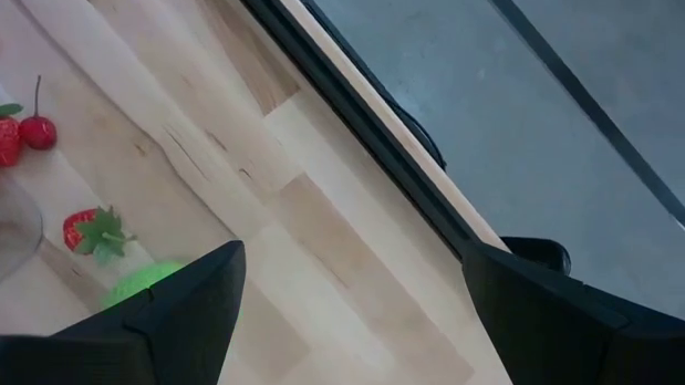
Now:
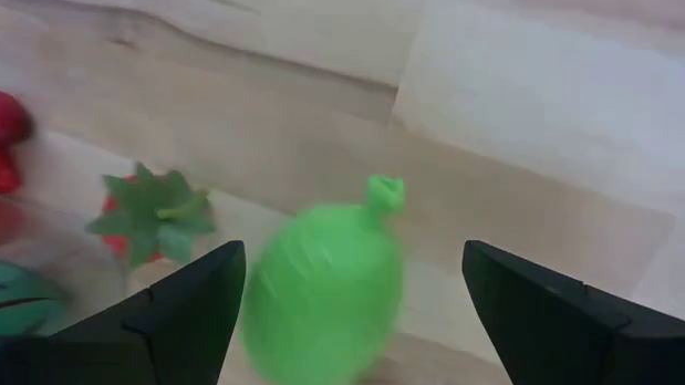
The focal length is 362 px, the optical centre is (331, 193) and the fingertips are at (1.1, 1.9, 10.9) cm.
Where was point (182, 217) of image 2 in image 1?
[113, 242]
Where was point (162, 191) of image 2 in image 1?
[112, 225]
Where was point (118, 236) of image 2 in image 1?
[80, 234]
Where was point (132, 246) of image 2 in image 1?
[81, 243]
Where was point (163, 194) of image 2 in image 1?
[111, 226]
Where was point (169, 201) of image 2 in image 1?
[111, 231]
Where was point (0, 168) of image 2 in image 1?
[15, 155]
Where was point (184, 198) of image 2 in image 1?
[118, 233]
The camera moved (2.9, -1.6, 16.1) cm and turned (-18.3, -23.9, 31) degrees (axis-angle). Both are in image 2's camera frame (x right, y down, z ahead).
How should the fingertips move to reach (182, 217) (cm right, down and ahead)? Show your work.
In image 1: (113, 242)
Lens distortion: small
Corrected for the turn = (113, 242) rotated by (18.3, 23.9, -31) degrees = (301, 184)
Disparity in x = 301 - 182 = 119 px
Pixels from centre = 301 - 331 = -30 px
Depth = (focal length * move right - pixels from centre * move ahead) / disparity = (362 * 2.9 - (-30) * 16.1) / 119 = (1049.8 - (-483)) / 119 = 1532.8 / 119 = 12.9 cm
Right of the camera = (x - centre x) * depth / focal length = (182 - 331) * 12.9 / 362 = -5.3 cm
Down from the camera = (y - centre y) * depth / focal length = (217 - 193) * 12.9 / 362 = 0.9 cm
From the fingertips = (right, down, depth) - fingertips = (-5.3, 0.9, 12.9) - (1.1, 1.9, 10.9) = (-6.4, -1.0, 2.0) cm
Would closing now pinch that exact spot? no
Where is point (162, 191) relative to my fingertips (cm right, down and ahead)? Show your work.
In image 1: (112, 225)
Lens distortion: small
Corrected for the turn = (112, 225) rotated by (18.3, 23.9, -31) degrees = (292, 172)
Disparity in x = 292 - 162 = 130 px
Pixels from centre = 292 - 331 = -39 px
Depth = (focal length * move right - pixels from centre * move ahead) / disparity = (362 * 2.9 - (-39) * 16.1) / 130 = (1049.8 - (-627.9)) / 130 = 1677.7 / 130 = 12.9 cm
Right of the camera = (x - centre x) * depth / focal length = (162 - 331) * 12.9 / 362 = -6.0 cm
Down from the camera = (y - centre y) * depth / focal length = (191 - 193) * 12.9 / 362 = -0.1 cm
From the fingertips = (right, down, depth) - fingertips = (-6.0, -0.1, 12.9) - (1.1, 1.9, 10.9) = (-7.1, -2.0, 2.0) cm
Would closing now pinch that exact spot? no
